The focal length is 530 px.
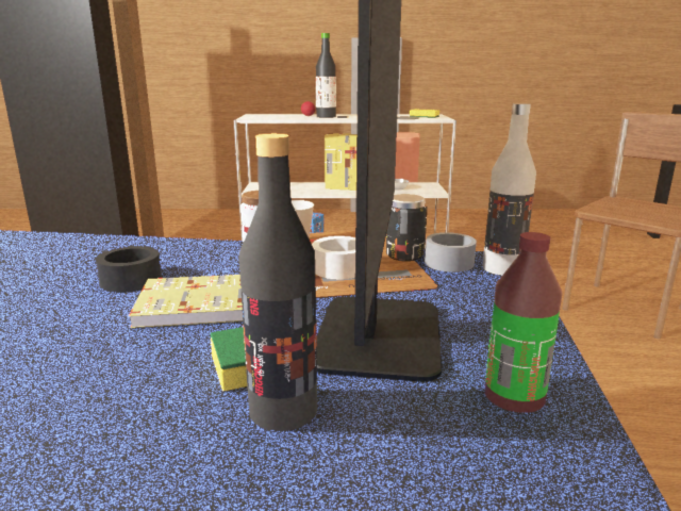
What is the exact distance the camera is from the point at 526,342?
1.840 ft

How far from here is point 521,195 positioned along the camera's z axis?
3.035 ft

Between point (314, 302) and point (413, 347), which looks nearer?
point (314, 302)

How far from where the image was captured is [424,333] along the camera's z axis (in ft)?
2.43

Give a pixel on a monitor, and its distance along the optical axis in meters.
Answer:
(398, 320), 0.779 meters

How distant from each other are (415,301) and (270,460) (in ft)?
1.30

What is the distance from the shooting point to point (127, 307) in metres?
0.84

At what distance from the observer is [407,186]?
219.2 centimetres

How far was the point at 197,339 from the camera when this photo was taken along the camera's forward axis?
74.7 centimetres

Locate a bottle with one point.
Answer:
(510, 196)

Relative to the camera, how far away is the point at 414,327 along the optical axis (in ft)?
2.49

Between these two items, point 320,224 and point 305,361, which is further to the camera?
point 320,224

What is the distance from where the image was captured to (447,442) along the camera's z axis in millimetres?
543

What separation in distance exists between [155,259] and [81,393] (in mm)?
340

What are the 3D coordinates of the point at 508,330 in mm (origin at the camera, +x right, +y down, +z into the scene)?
(179, 80, 567)

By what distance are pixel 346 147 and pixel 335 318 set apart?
4.558 feet

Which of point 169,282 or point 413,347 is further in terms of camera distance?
point 169,282

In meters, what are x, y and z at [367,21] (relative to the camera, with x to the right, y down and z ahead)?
(0.019, -0.160, 0.364)

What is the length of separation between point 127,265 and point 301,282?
0.49 m
